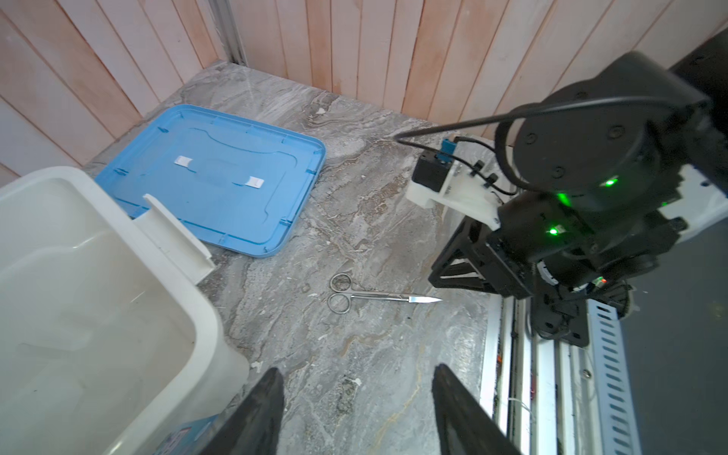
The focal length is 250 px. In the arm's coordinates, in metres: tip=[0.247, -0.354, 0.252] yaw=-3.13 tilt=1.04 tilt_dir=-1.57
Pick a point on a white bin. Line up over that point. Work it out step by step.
White bin: at (120, 364)
Going straight down, the gripper lands at: (349, 401)
Error right in the picture ≈ -0.272 m
Error up in the picture ≈ 0.037 m
Picture right, in the arm's axes = (cos(yaw), sin(yaw)) = (cos(-3.13), sin(-3.13)) = (-1.000, -0.012)
Picture up, in the arm's axes = (-sin(yaw), cos(yaw)) = (0.012, -1.000)
Move = error right · picture right + error up · picture up = -0.272 · (-1.000, -0.012) + 0.037 · (0.012, -1.000) = (0.272, -0.034) m
New position = tip + move = (0.247, -0.354) + (0.272, -0.034) = (0.519, -0.388) m
Distance to move = √(0.272² + (-0.034)²) = 0.274 m
Lined up before the move (within 0.02 m)? 0.274 ≥ 0.02, so no
